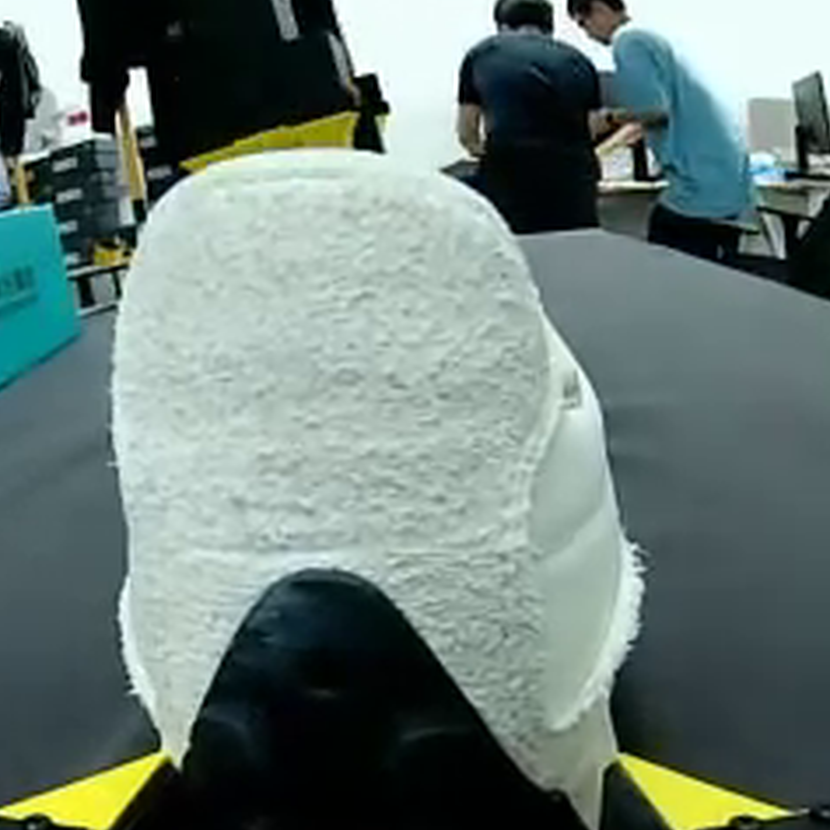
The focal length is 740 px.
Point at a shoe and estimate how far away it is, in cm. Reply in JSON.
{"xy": [365, 418], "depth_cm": 8.4}
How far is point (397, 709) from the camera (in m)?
0.08
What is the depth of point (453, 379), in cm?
8.5
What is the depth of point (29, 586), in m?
0.24
